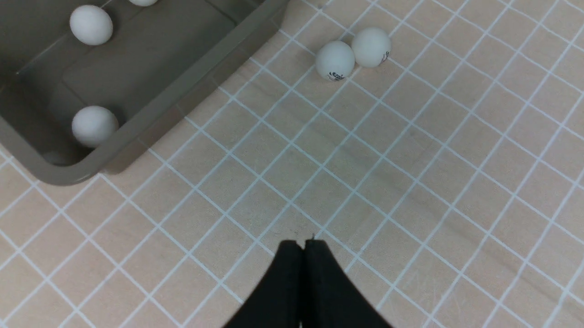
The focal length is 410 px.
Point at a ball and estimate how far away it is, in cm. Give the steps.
Location: (372, 42)
Edge pixels: (365, 28), (377, 65)
Size in the image = √((377 − 365)² + (65 − 28)²) = 39 px
True size ≈ 3.7 cm
Depth = focal length × true size / size in the image = 410 × 3.7 / 39 = 38.9 cm
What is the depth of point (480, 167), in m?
0.396
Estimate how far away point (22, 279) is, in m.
0.354
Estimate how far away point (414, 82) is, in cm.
42.5
